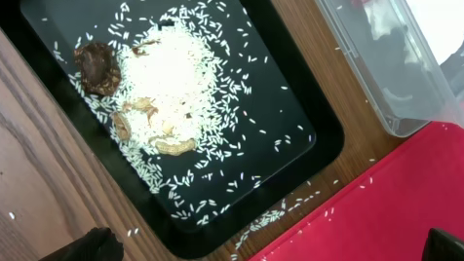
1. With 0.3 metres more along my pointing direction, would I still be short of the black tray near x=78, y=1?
no
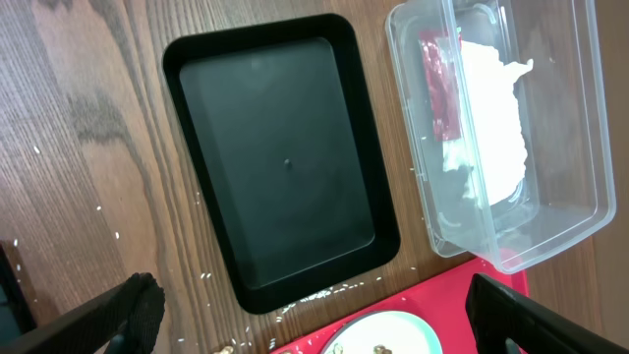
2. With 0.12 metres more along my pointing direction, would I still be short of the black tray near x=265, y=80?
yes
